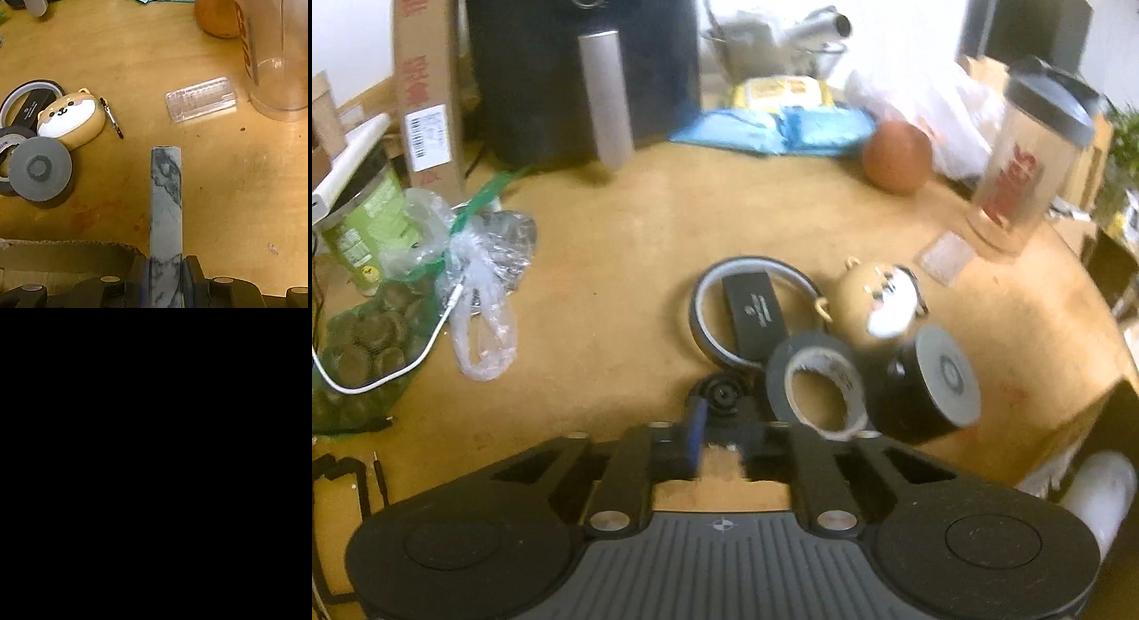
[request] Camera-to-pixel (x=76, y=53) range? Give it in centimetres.
[reply] 45.9 cm.
[request] what is distance of the marbled grey bar at (x=165, y=229) to the camera
Give it in centimetres.
[reply] 12.3 cm.
[request] Work out how far the shaker bottle at (x=284, y=3) is from the camera's viewpoint. Give it in centimetres.
[reply] 21.1 cm.
[request] I'd like the distance from the camera to pixel (x=217, y=6). Give it in centimetres.
[reply] 36.1 cm.
[request] Length of the straight line joining the shaker bottle at (x=284, y=3) and the marbled grey bar at (x=165, y=229)? Give it in centimetres.
[reply] 17.3 cm.
[request] Please determine how far apart pixel (x=217, y=6) and pixel (x=71, y=24) are. Give it in centimetres.
[reply] 24.4 cm.
